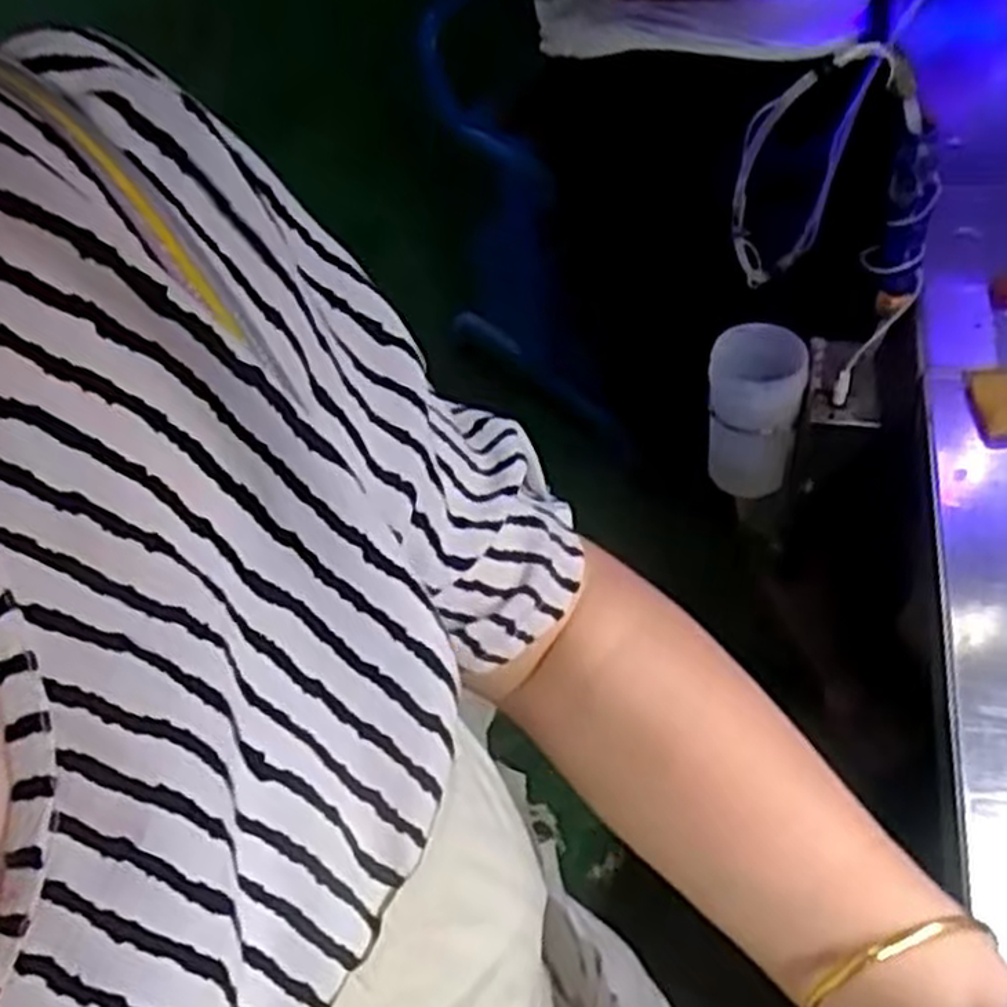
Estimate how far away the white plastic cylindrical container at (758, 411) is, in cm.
82.1
